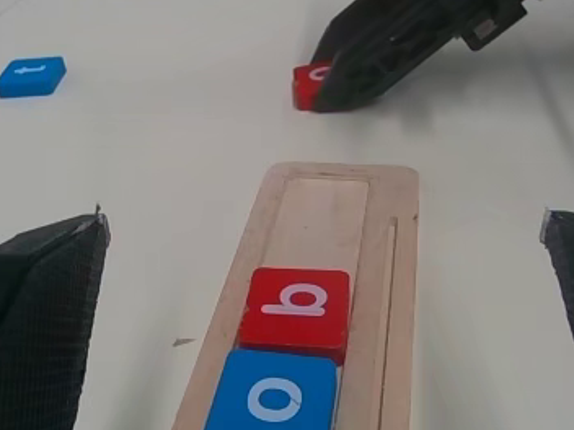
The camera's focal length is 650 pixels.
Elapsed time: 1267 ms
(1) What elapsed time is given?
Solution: The elapsed time is 1267 ms.
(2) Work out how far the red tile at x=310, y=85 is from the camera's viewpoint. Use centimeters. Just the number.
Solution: 28.3
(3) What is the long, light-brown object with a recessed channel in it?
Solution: It is a wooden tray for holding letter tiles.
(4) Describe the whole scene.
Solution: A wooden tray holding a red tile and a blue tile, each with a white letter, sits on a pale surface. Another blue tile lies off to the upper left, and a dark gripper at the top is at another red tile. Dark gripper parts also show at the left and right edges.
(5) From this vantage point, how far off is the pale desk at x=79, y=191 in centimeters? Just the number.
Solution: 25.2
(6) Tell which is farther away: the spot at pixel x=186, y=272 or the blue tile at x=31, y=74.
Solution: blue tile at x=31, y=74
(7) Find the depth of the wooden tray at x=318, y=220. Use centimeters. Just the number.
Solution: 21.8
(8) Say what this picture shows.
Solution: Red and blue letter tiles and a wooden tray lie on a pale surface, with dark gripper parts around them.
